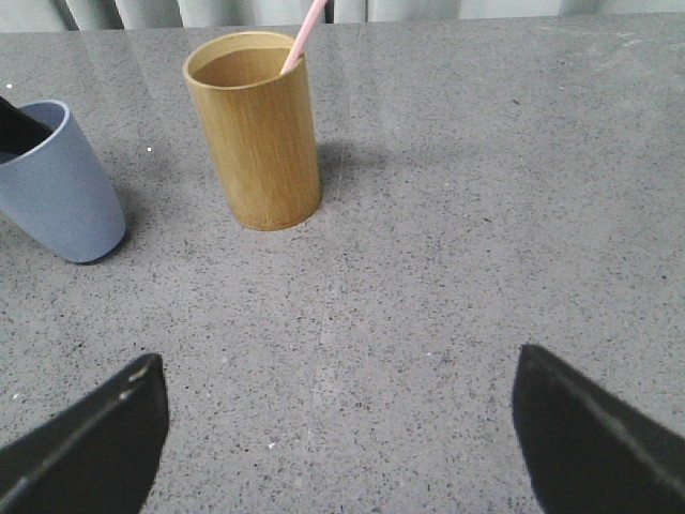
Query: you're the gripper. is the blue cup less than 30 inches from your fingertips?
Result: yes
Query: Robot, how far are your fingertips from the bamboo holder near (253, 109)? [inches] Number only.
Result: 10.3
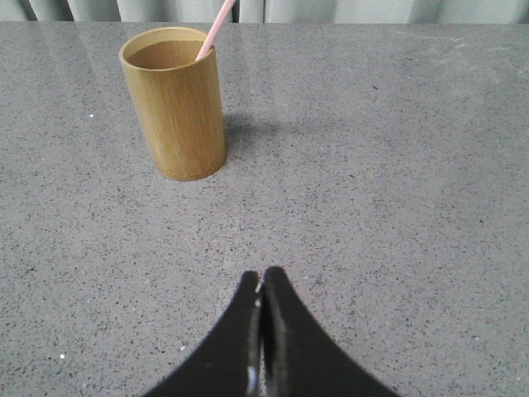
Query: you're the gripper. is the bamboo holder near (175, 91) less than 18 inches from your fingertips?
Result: yes
